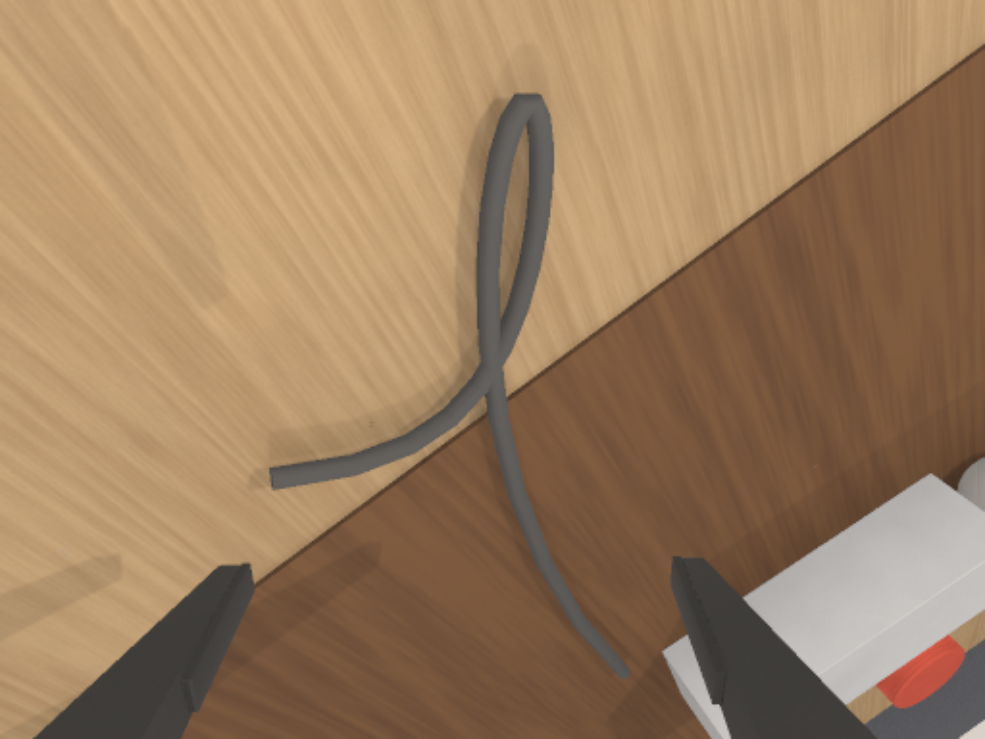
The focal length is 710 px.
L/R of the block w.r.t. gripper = right
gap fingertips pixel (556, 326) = 73 millimetres
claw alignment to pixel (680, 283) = right: 58 millimetres; up: 41 millimetres
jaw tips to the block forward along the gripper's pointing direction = 116 millimetres
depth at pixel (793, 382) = 240 millimetres
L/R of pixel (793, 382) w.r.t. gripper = right
